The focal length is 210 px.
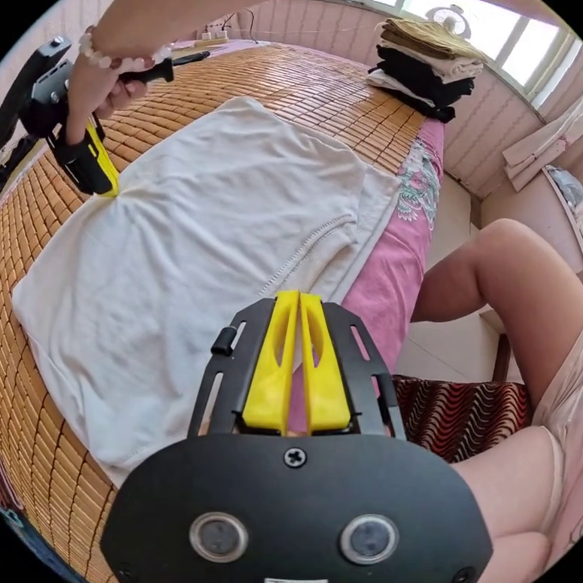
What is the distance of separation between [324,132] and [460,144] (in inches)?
66.51

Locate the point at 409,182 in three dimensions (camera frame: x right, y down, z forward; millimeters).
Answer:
(212, -198, 316)

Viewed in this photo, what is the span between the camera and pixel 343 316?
10.2 cm

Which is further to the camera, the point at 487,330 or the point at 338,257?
the point at 487,330

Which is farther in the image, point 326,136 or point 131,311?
point 326,136

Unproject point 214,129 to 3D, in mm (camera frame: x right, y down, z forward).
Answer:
(-131, -267, 279)

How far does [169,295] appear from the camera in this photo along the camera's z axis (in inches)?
7.35

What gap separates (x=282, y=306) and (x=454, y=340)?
118.1 centimetres

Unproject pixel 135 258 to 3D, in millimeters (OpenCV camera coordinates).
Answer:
(-170, -35, 193)

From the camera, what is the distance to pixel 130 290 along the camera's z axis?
0.18 metres

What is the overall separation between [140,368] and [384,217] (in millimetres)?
334

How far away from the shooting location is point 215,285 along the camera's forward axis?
0.20m

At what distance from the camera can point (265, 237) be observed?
0.731 feet

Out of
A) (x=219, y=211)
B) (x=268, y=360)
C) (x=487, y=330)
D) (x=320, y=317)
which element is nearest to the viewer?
(x=268, y=360)

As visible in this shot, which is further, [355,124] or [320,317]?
[355,124]

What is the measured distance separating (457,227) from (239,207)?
1574 mm

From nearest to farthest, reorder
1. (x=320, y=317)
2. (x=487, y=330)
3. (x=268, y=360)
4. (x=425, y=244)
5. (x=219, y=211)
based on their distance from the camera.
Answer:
(x=268, y=360) → (x=320, y=317) → (x=219, y=211) → (x=425, y=244) → (x=487, y=330)

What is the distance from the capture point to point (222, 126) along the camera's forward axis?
0.923 ft

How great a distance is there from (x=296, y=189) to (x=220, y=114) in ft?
0.78

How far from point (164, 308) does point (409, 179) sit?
0.43 metres

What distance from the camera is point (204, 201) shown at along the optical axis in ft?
0.75

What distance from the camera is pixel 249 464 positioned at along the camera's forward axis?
43mm

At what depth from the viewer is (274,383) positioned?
7.2 centimetres
